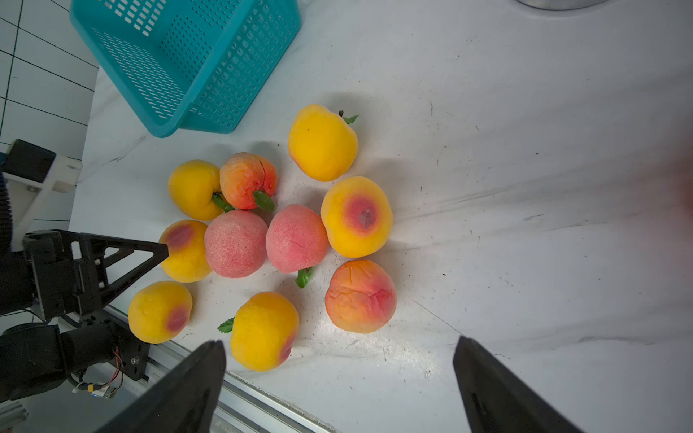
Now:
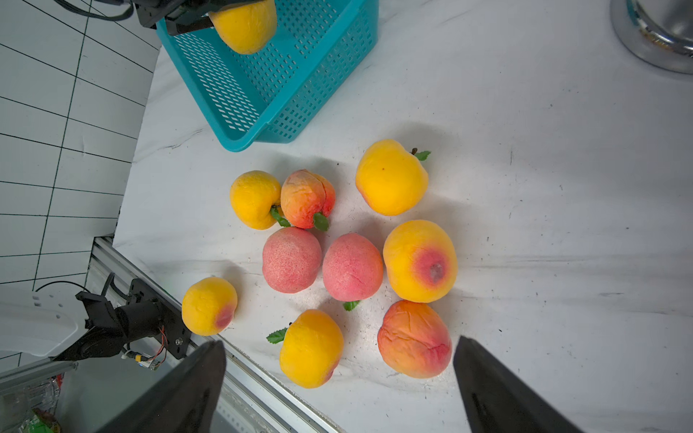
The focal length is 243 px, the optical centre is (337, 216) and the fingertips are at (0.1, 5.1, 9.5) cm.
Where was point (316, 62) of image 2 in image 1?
[233, 33]
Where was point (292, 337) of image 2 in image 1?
[240, 319]
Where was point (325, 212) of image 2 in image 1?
[267, 190]
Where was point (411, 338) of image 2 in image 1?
[352, 291]
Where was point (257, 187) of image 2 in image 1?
[194, 174]
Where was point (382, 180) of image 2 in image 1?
[309, 140]
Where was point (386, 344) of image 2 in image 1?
[331, 302]
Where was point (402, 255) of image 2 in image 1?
[333, 208]
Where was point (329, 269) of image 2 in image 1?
[269, 240]
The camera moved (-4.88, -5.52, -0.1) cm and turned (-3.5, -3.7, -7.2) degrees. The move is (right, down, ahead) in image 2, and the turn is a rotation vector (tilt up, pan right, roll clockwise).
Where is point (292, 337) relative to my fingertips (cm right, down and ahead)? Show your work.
Same point in image 1: (240, 319)
Lens distortion: small
Corrected for the turn = (240, 319) rotated by (3.5, 3.7, 7.2) degrees = (249, 288)
Disparity in y = 288 - 337 = -49 px
Pixels from centre = 288 - 216 = 72 px
Depth = (focal length × move down - pixels from centre × move ahead) / disparity = (243 × (-5.52) - 72 × (-0.1)) / (-49) = (-1341.36 - (-7.2)) / (-49) = -1334.16 / (-49) = 27.2 cm
Right of the camera ≈ -5.0 cm
Down from the camera ≈ 12.7 cm
Offset = (right, down, depth) - fingertips = (-5.0, 12.7, 27.2) - (0.1, 5.1, 9.5) = (-5.1, 7.6, 17.7) cm
Between the fingers? no
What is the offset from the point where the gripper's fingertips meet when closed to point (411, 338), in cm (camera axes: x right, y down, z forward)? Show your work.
Same point in image 1: (352, 291)
Lens distortion: small
Corrected for the turn = (352, 291) rotated by (3.5, 3.7, 7.2) degrees = (359, 278)
Disparity in y = 278 - 338 = -60 px
Pixels from centre = 278 - 216 = 62 px
Depth = (focal length × move down - pixels from centre × move ahead) / disparity = (243 × (-5.52) - 62 × (-0.1)) / (-60) = (-1341.36 - (-6.2)) / (-60) = -1335.16 / (-60) = 22.3 cm
Right of the camera ≈ 6.8 cm
Down from the camera ≈ 10.5 cm
Offset = (right, down, depth) - fingertips = (6.8, 10.5, 22.3) - (0.1, 5.1, 9.5) = (6.7, 5.4, 12.8) cm
Between the fingers? no
